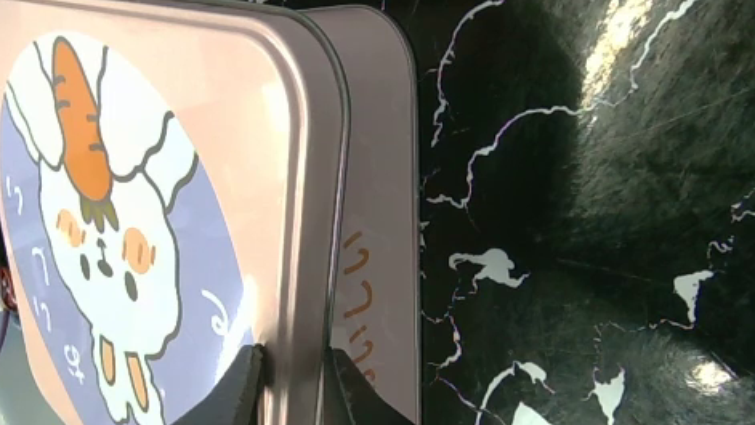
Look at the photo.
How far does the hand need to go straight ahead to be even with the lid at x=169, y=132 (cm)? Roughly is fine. around 4 centimeters
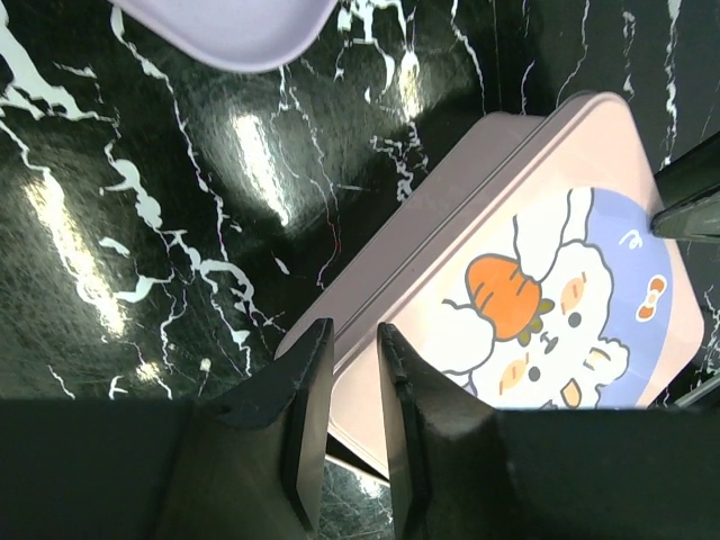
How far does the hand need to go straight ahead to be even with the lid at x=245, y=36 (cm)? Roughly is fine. around 9 centimeters
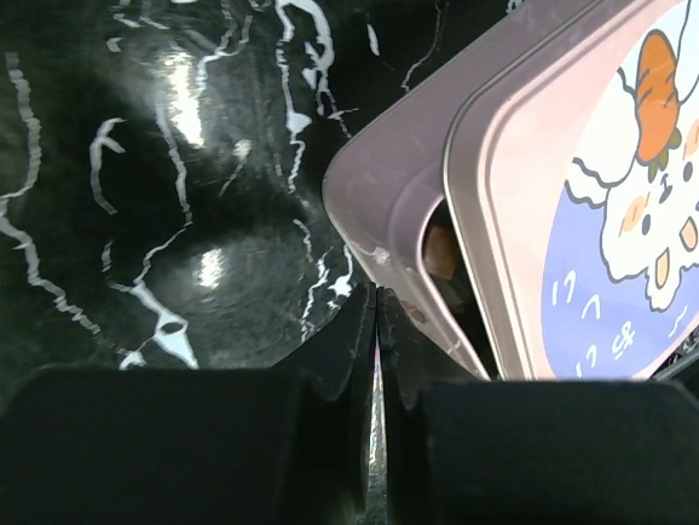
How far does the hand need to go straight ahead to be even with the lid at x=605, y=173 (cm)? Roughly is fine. around 4 centimeters
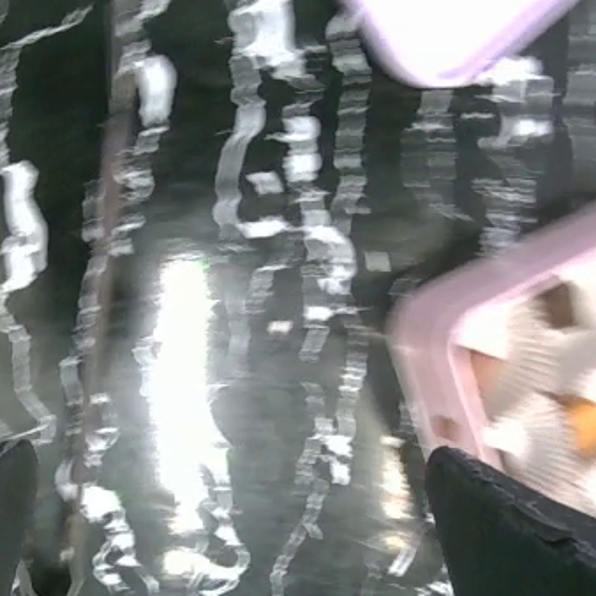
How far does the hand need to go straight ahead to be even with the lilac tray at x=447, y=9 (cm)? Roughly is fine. around 26 centimeters
